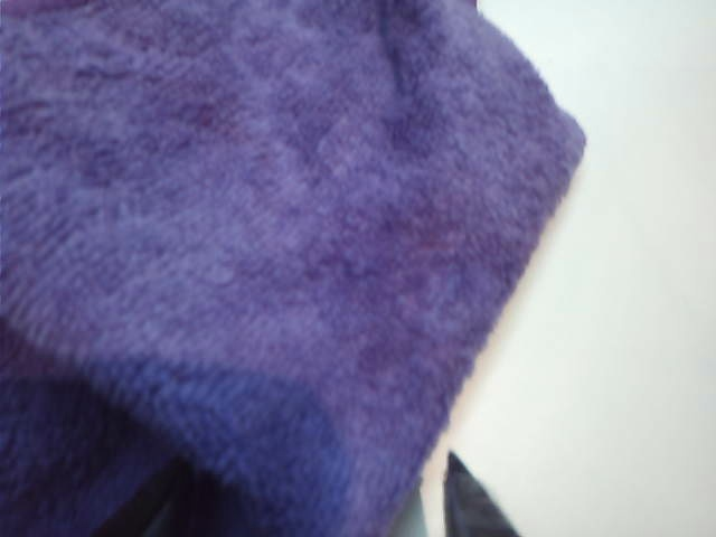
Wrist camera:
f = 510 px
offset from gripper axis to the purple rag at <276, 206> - left by 1.3cm, then up by 3.3cm
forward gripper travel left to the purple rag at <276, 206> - 5.1cm
